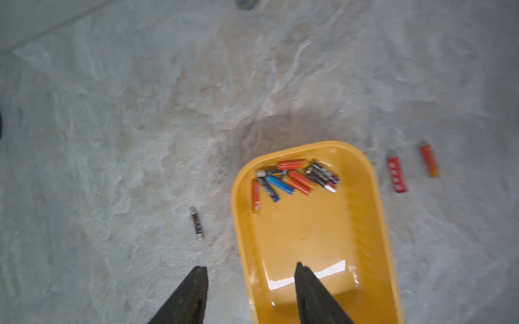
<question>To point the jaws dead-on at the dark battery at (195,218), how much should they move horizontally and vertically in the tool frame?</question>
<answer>The alignment correction needed for the dark battery at (195,218) in the gripper's own frame is 8.7 centimeters left and 10.0 centimeters down.</answer>
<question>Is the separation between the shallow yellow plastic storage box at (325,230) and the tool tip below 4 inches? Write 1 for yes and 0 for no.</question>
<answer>0</answer>
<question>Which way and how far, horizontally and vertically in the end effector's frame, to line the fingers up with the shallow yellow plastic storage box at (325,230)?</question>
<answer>The gripper should go 10.3 centimeters right and 10.5 centimeters down.</answer>
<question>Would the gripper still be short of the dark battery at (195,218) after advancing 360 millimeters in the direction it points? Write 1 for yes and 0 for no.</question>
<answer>0</answer>
